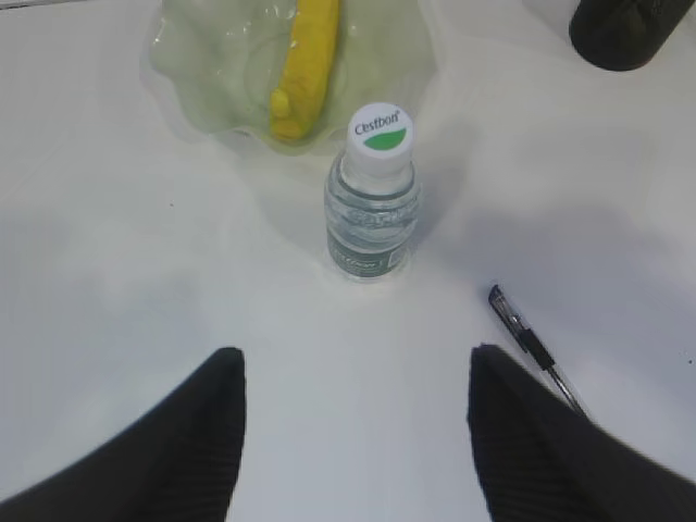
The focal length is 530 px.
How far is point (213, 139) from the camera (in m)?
0.451
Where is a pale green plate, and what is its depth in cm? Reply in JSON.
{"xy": [221, 49], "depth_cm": 46.8}
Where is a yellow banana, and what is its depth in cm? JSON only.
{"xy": [298, 97], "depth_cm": 40.9}
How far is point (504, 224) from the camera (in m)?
0.422
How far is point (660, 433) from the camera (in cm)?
36.7
